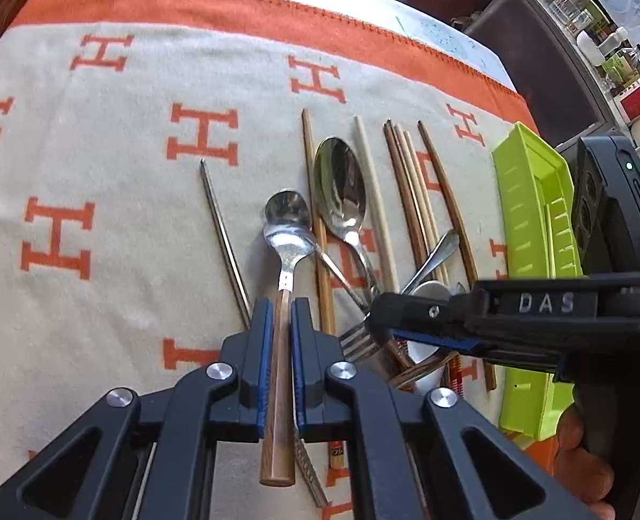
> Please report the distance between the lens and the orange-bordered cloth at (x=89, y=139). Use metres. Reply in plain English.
From the lens, the orange-bordered cloth at (x=89, y=139) is about 0.155m away.
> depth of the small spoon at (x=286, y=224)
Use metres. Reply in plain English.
The distance between the lens and the small spoon at (x=286, y=224) is 0.178m.
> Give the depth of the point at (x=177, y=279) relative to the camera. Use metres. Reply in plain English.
The photo places the point at (x=177, y=279) at a depth of 0.163m.
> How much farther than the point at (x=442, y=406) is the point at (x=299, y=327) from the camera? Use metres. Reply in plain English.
The additional distance from the camera to the point at (x=299, y=327), beyond the point at (x=442, y=406), is 0.035m.
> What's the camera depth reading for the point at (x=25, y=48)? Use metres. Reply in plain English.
Relative to the camera, the point at (x=25, y=48) sits at a depth of 0.137m.
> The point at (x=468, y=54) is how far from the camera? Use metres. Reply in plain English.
The camera is separated from the point at (x=468, y=54) by 0.376m.
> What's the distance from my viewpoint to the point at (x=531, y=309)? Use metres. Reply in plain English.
The camera's distance to the point at (x=531, y=309) comes out to 0.097m.
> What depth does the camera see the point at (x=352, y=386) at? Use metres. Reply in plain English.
The point at (x=352, y=386) lies at roughly 0.079m from the camera.
